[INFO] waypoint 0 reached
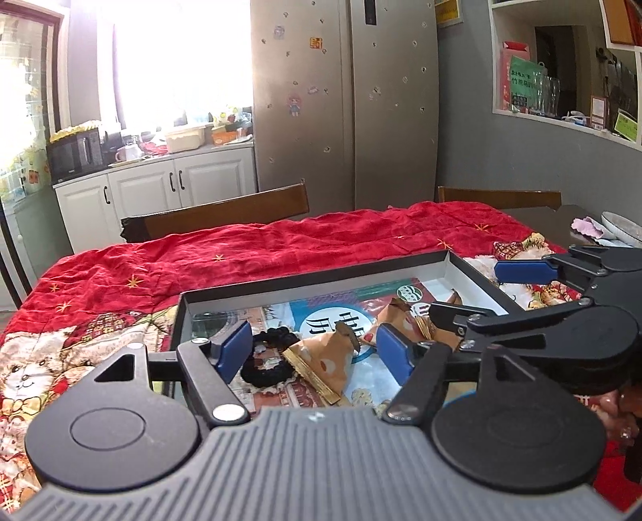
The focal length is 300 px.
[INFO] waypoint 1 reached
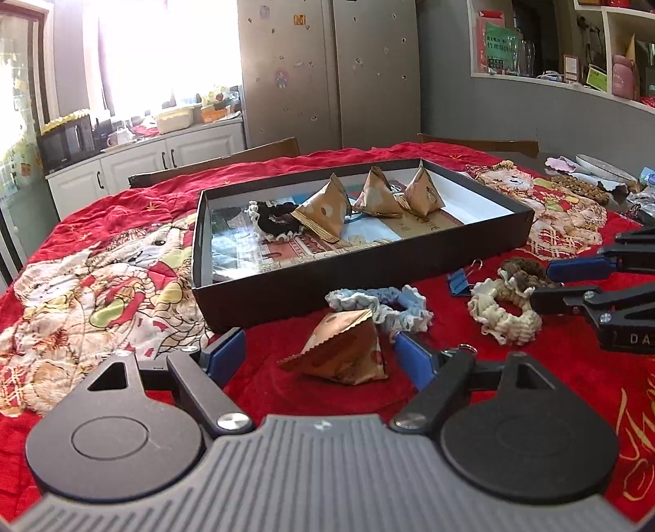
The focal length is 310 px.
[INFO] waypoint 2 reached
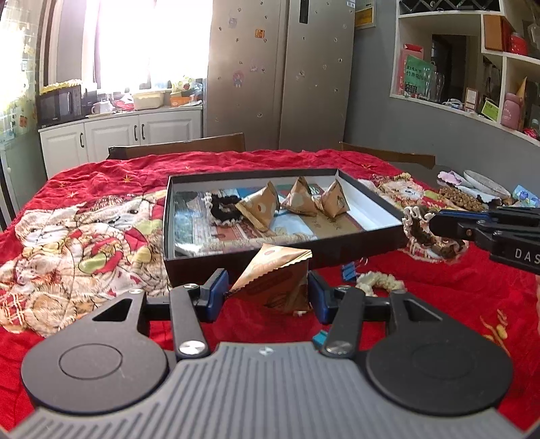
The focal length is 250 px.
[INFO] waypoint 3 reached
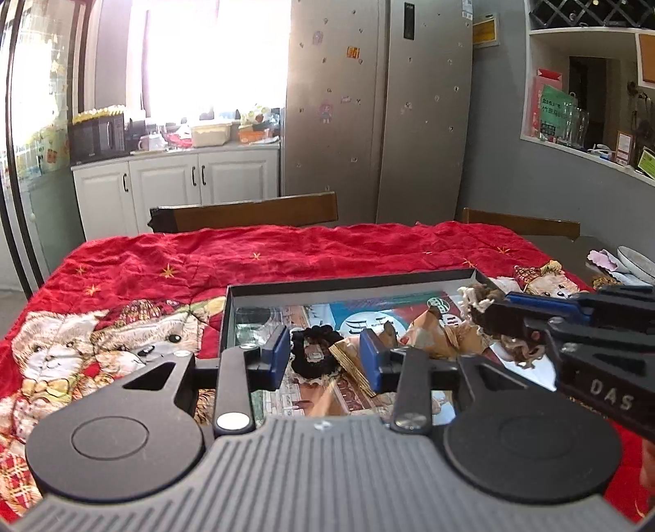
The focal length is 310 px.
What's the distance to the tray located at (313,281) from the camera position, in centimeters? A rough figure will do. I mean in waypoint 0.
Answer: 32 cm
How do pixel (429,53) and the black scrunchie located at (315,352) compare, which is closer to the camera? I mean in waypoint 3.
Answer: The black scrunchie located at (315,352)
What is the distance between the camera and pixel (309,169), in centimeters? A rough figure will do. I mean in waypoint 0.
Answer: 131 cm
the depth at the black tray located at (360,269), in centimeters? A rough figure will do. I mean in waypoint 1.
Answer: 21 cm
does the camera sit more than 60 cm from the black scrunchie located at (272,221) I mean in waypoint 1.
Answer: No
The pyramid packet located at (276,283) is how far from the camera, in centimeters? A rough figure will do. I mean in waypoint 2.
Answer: 13 cm
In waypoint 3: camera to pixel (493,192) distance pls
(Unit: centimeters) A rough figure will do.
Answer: 128 cm
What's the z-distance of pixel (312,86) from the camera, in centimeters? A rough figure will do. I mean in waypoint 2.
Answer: 138 cm
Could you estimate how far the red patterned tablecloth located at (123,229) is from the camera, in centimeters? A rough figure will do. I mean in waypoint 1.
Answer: 37 cm
